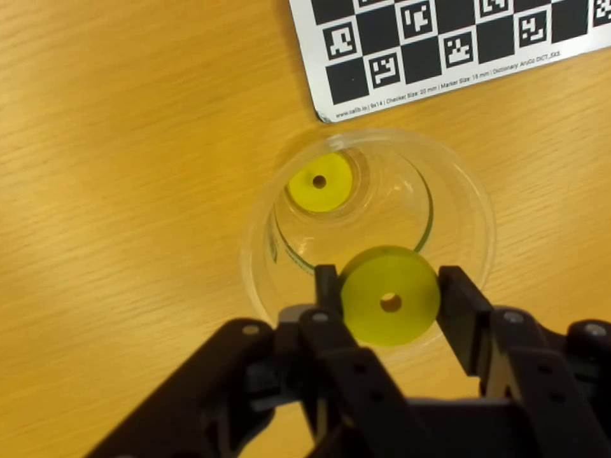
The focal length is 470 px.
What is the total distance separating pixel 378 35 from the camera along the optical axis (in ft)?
0.778

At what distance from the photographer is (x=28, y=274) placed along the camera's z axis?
0.900ft

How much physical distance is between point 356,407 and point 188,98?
203 millimetres

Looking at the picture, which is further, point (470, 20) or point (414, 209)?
point (414, 209)

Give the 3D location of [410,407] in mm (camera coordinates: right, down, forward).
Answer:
(19, 33, 85)

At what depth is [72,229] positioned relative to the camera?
0.875 feet

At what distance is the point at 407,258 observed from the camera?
0.531 ft

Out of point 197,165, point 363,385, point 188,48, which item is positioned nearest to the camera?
point 363,385

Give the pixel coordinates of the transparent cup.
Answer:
(487,223)

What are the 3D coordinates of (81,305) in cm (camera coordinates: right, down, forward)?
(-13.7, 4.7, 28.6)

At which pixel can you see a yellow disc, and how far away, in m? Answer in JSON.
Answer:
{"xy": [398, 321], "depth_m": 0.166}

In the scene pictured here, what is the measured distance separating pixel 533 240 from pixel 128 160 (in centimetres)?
25.3

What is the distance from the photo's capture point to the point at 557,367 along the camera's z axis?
97mm

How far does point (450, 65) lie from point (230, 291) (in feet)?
0.597

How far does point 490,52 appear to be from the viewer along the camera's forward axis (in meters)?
0.248

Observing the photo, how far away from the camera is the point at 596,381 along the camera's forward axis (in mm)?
114

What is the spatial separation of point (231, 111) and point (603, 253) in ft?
0.848

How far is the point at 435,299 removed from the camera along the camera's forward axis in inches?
6.48

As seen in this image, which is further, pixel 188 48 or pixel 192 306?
pixel 192 306
